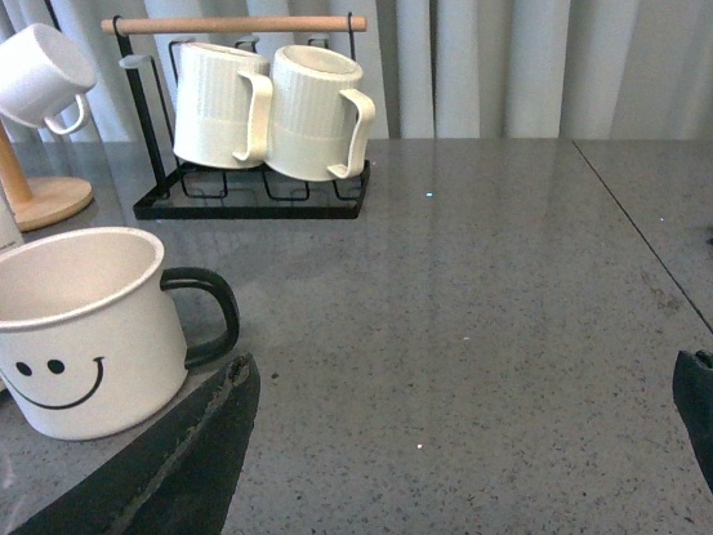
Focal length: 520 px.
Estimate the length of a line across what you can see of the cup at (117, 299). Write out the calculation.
Actual size: about 11.5 cm
Edge pixels: (117, 227), (117, 431)
Size in the image = 431 - 227 = 204 px
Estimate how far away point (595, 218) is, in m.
0.504
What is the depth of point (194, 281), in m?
0.282
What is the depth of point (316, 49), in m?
0.450
